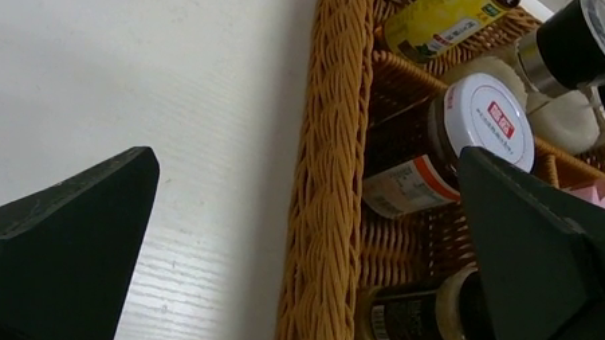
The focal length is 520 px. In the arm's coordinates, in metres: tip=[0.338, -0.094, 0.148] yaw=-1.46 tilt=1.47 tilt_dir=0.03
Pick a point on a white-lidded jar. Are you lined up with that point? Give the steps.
White-lidded jar: at (413, 148)
Going straight down, the gripper lands at: (138, 262)
Gap right in the image ≈ 0.114 m
Gap up in the image ≈ 0.064 m
Image right, in the arm's axes = (cos(yaw), sin(yaw)) = (cos(-1.46), sin(-1.46)) = (0.111, -0.994)
Image up, in the arm's axes = (-sin(yaw), cos(yaw)) = (0.994, 0.111)
Move = gap right × image right + gap up × image up = 0.114 × (0.111, -0.994) + 0.064 × (0.994, 0.111) = (0.076, -0.106) m
Goal = tip + move = (0.338, -0.094) + (0.076, -0.106) = (0.414, -0.200) m
Distance to move = √(0.076² + (-0.106)²) = 0.130 m
Lined up (within 0.02 m)? 0.130 ≥ 0.02, so no
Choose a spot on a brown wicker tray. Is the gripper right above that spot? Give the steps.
Brown wicker tray: at (341, 249)
Going straight down, the gripper lands at: (138, 262)
Gap right in the image ≈ 0.070 m
Gap up in the image ≈ 0.004 m
Image right, in the arm's axes = (cos(yaw), sin(yaw)) = (cos(-1.46), sin(-1.46)) = (0.111, -0.994)
Image up, in the arm's axes = (-sin(yaw), cos(yaw)) = (0.994, 0.111)
Move = gap right × image right + gap up × image up = 0.070 × (0.111, -0.994) + 0.004 × (0.994, 0.111) = (0.012, -0.069) m
Goal = tip + move = (0.338, -0.094) + (0.012, -0.069) = (0.350, -0.163) m
Distance to move = √(0.012² + (-0.069)²) = 0.070 m
Lined up (within 0.02 m)? 0.070 ≥ 0.02, so no
